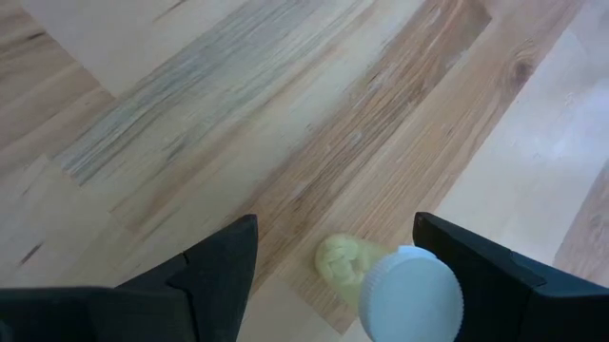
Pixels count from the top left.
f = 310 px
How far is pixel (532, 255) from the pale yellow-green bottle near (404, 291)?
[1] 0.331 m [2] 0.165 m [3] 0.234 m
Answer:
2
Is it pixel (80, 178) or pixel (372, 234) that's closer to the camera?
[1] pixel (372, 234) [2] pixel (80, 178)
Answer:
2
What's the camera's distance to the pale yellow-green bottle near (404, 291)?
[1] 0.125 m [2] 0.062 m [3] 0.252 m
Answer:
2
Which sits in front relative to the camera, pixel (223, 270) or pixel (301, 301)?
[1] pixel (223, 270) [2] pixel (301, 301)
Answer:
1
